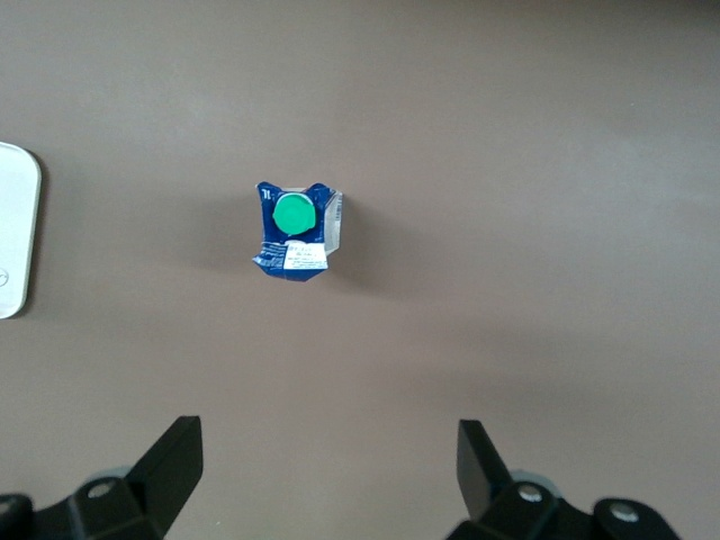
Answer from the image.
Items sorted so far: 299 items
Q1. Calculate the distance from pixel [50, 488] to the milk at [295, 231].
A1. 56.9 centimetres

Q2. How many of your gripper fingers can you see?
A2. Two

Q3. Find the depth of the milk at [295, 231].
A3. 35.4 centimetres

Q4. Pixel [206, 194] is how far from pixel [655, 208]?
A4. 56.9 centimetres

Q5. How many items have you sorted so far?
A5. 299 items

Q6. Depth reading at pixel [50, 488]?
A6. 60.5 centimetres

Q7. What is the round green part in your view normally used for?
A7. Closing the carton

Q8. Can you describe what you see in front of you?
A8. I see a small blue and white carton with a green cap on a plain greyish surface, with part of a white object at the left edge and my black gripper fingers at the bottom.

